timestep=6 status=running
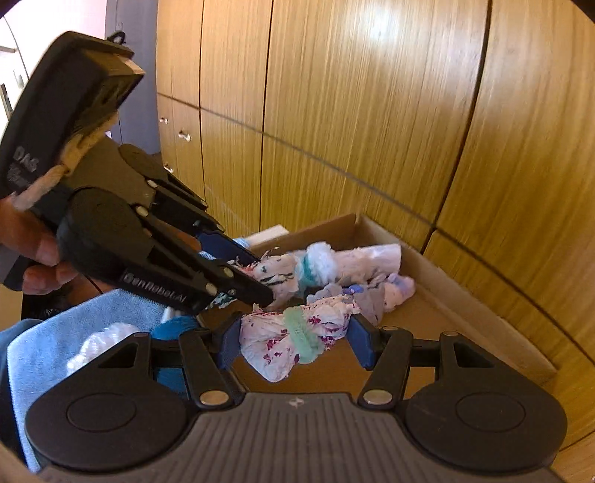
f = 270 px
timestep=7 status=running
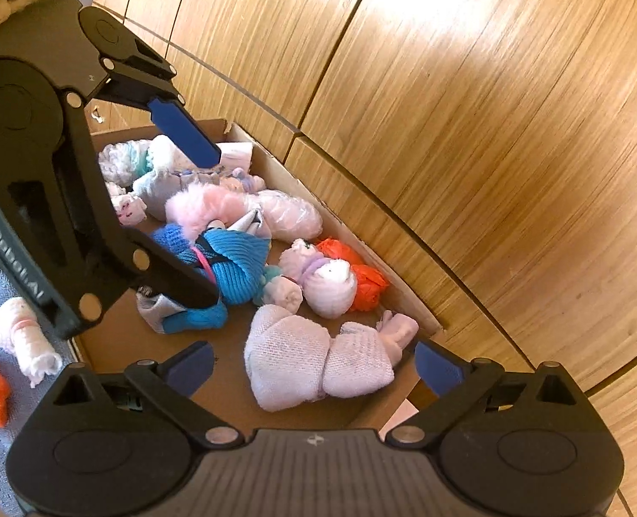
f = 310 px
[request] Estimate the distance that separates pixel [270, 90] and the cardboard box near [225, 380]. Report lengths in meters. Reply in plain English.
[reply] About 0.240 m, straight-line.
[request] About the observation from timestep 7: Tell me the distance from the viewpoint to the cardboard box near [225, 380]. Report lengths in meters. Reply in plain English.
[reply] Around 0.164 m.
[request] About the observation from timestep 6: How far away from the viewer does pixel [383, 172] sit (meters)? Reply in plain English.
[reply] Roughly 0.268 m from the viewpoint.
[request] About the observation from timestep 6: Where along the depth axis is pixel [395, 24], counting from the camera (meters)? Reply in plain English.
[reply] Maybe 0.182 m.
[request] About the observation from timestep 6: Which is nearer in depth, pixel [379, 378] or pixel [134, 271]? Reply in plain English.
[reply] Pixel [379, 378], I think.
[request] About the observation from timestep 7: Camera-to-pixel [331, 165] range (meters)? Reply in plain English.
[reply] Close to 0.241 m.
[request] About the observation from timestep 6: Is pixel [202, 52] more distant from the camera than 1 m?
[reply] no
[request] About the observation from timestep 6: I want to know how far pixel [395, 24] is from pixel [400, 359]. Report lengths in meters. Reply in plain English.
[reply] approx 0.274 m
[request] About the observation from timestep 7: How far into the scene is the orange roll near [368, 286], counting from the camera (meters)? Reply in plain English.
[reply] The orange roll near [368, 286] sits about 0.221 m away.
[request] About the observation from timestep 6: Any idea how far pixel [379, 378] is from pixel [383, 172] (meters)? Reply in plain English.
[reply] approx 0.244 m
